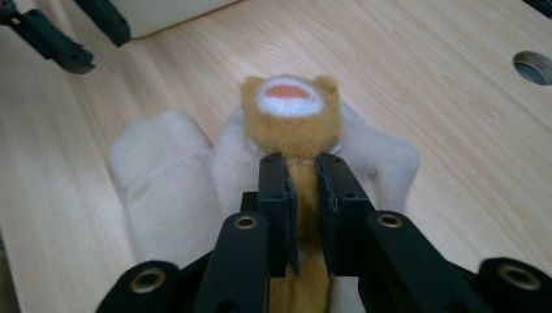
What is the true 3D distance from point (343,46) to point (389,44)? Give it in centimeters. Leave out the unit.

5.4

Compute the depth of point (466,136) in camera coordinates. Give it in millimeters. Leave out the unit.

270

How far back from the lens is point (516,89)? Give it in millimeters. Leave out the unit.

298

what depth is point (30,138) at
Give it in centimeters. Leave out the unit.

24.6

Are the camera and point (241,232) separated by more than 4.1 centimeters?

Yes

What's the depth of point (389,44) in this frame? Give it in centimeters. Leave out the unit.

31.8

